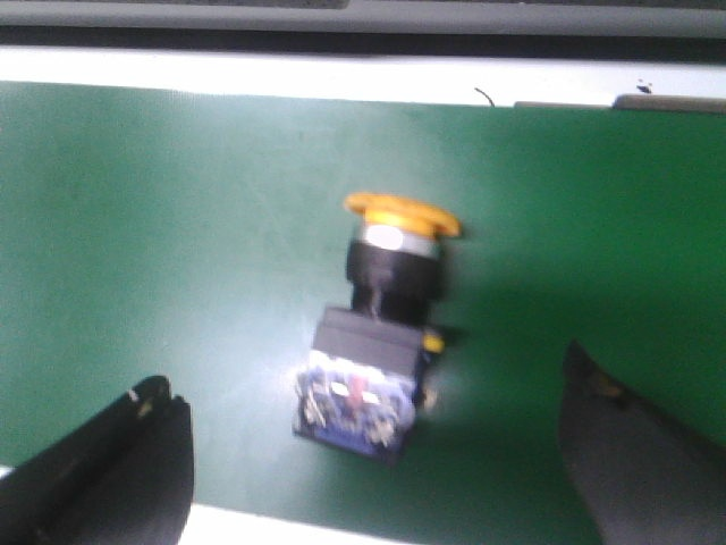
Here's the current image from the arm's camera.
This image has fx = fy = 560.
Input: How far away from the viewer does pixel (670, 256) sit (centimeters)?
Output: 18.3 centimeters
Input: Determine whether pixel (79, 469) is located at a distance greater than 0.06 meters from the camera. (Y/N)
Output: Y
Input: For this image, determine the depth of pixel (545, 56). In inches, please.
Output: 9.6 inches
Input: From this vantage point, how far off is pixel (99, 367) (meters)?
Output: 0.207 meters
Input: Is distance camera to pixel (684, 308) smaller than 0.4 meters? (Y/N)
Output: Y
